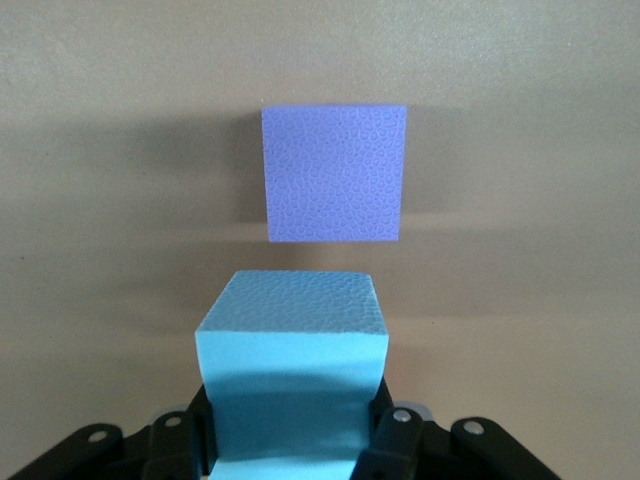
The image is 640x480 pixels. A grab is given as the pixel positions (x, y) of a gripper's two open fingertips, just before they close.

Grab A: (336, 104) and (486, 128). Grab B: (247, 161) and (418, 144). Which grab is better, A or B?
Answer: B

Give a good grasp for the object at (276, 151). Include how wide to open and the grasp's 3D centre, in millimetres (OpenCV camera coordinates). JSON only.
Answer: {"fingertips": [[250, 165], [413, 165]], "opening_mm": 82, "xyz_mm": [5, -38, 194]}

